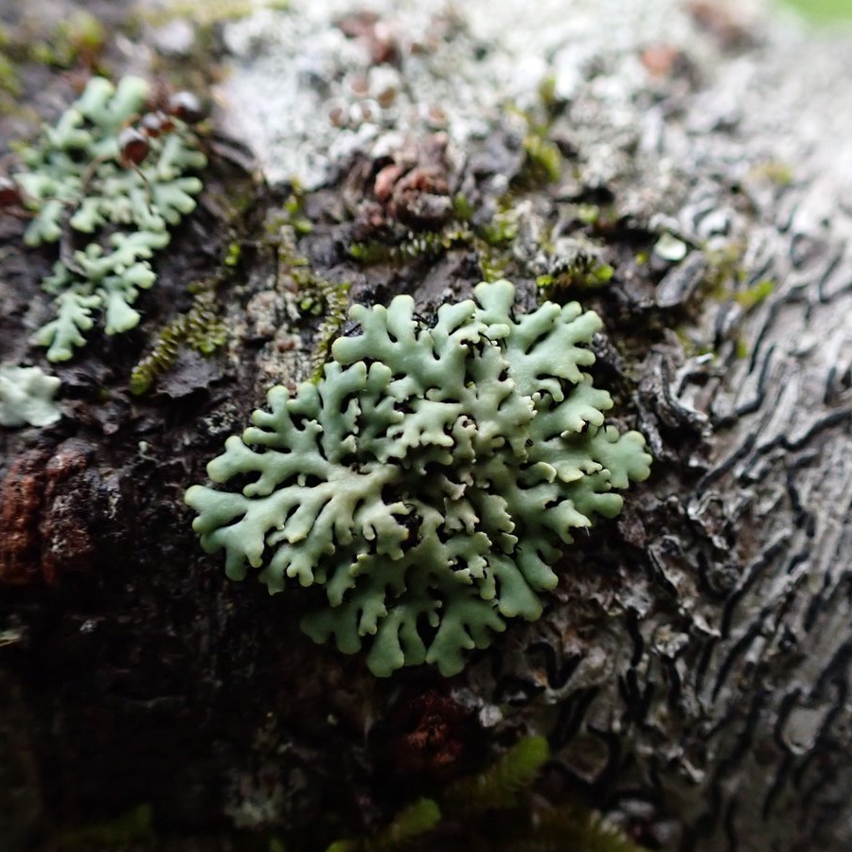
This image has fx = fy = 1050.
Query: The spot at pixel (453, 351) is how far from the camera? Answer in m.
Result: 0.049
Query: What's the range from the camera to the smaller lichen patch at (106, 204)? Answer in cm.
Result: 5.4
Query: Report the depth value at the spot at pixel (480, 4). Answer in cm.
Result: 6.9
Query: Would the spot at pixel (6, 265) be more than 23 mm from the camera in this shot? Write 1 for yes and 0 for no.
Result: 1
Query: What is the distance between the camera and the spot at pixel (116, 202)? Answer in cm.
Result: 5.4
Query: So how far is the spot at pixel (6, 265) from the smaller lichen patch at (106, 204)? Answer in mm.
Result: 6
